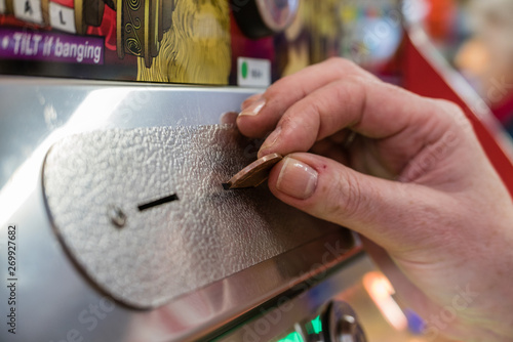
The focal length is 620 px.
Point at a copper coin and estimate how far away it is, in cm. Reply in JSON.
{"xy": [253, 173], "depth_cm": 24.9}
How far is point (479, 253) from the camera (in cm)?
31.2
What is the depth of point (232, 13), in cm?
30.3
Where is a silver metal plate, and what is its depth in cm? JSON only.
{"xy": [170, 226], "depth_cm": 22.7}
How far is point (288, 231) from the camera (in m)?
0.273
